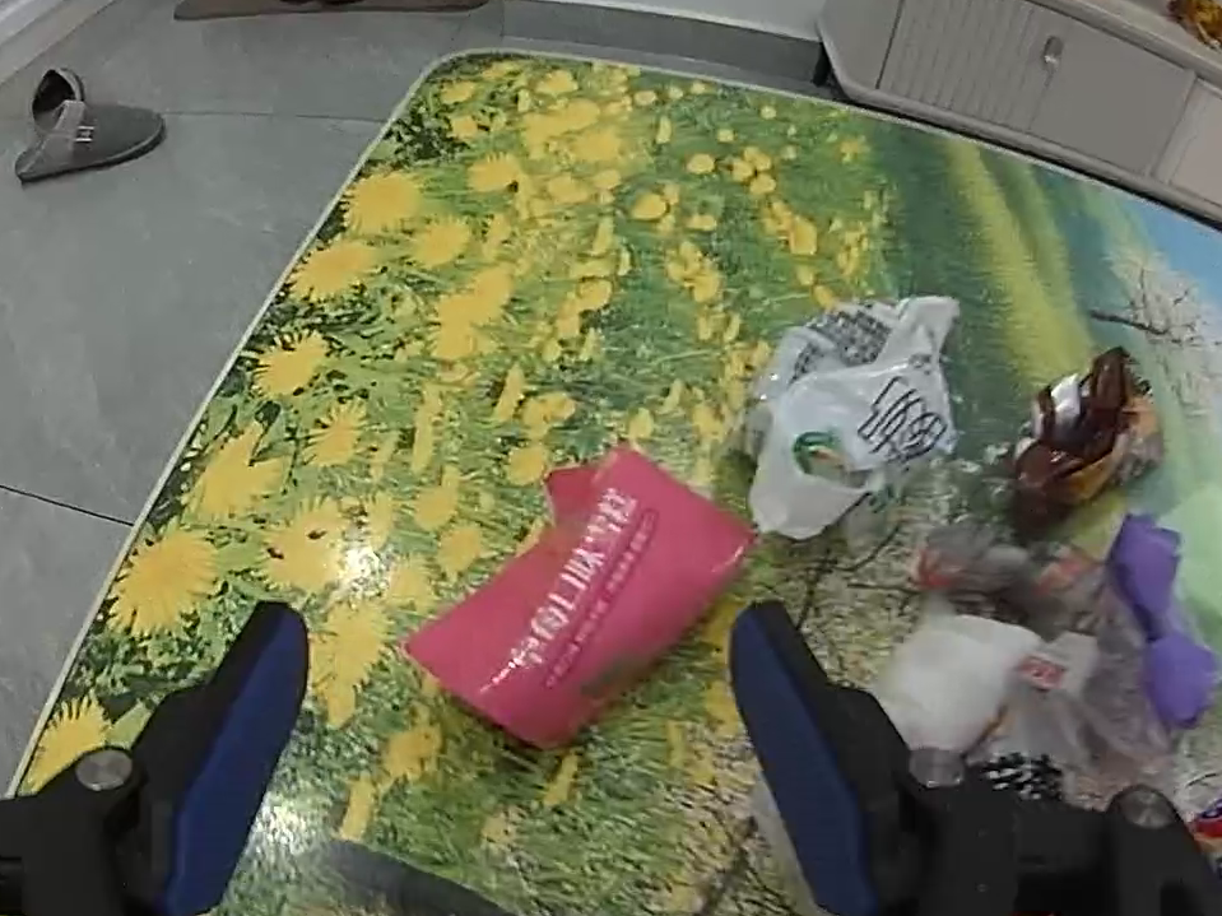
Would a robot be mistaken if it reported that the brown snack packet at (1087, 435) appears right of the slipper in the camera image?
no

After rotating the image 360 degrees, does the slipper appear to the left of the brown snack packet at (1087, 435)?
yes

